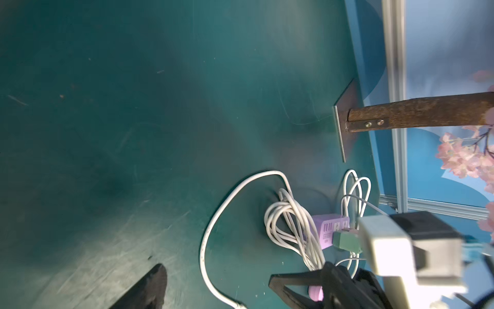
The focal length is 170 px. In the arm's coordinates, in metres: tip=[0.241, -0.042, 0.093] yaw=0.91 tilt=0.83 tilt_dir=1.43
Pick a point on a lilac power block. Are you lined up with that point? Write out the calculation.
Lilac power block: at (332, 222)
Where the gripper would land if it went straight down: (180, 222)
Gap right in the picture ≈ 0.272 m
Gap up in the picture ≈ -0.065 m
Picture right, in the arm's axes = (cos(yaw), sin(yaw)) = (cos(0.91), sin(0.91)) = (0.614, 0.790)
Picture up, in the arm's axes = (-sin(yaw), cos(yaw)) = (-0.790, 0.614)
Move = gap right · picture right + gap up · picture up = 0.272 · (0.614, 0.790) + (-0.065) · (-0.790, 0.614) = (0.218, 0.175) m
Goal = tip + move = (0.241, -0.042) + (0.218, 0.175) = (0.459, 0.133) m
Distance to move = √(0.218² + 0.175²) = 0.280 m
Lined up (within 0.02 m)? 0.280 ≥ 0.02, so no
